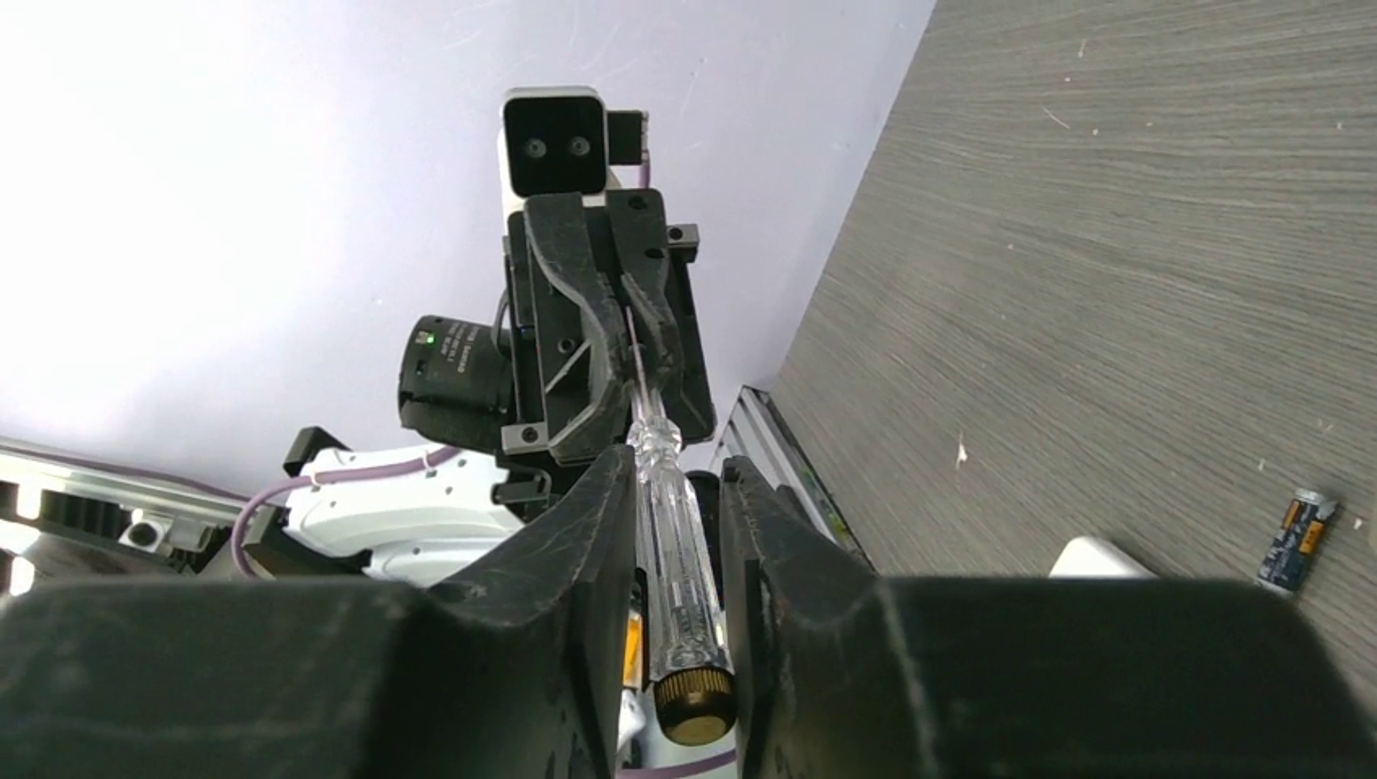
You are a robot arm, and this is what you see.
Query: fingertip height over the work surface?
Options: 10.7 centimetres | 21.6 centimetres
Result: 21.6 centimetres
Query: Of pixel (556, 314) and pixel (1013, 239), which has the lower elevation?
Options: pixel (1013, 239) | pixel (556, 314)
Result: pixel (1013, 239)
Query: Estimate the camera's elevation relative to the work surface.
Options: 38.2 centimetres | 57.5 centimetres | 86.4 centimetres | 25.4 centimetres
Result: 25.4 centimetres
